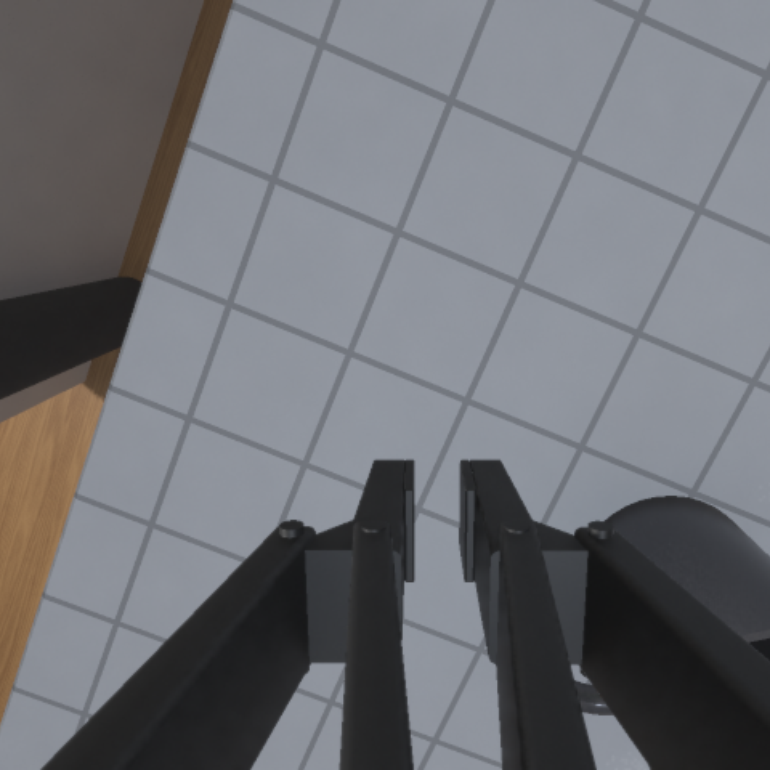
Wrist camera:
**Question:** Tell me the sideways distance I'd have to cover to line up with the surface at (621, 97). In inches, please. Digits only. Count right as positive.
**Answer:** +3.1

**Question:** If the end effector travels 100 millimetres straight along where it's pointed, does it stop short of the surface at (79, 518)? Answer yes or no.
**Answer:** yes

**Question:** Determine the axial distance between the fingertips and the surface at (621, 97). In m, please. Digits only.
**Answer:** 0.144

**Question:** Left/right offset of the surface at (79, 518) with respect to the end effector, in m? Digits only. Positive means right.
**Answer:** -0.168

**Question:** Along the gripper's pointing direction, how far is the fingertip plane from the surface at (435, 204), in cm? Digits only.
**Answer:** 14.4

